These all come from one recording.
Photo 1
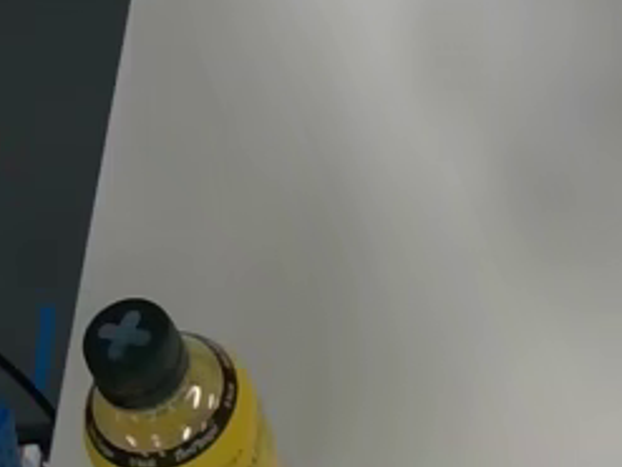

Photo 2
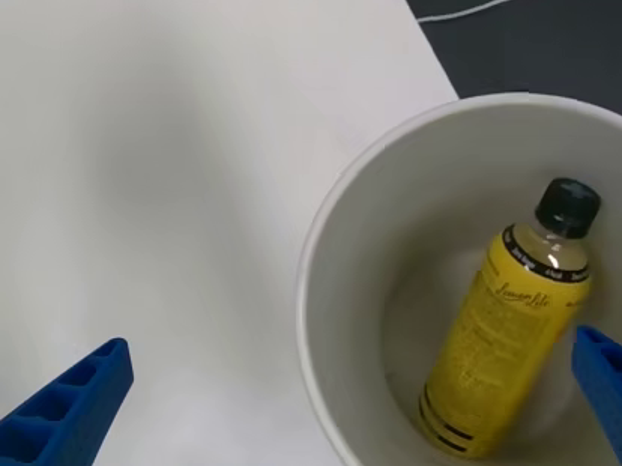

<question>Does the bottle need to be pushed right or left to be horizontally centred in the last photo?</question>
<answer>left</answer>
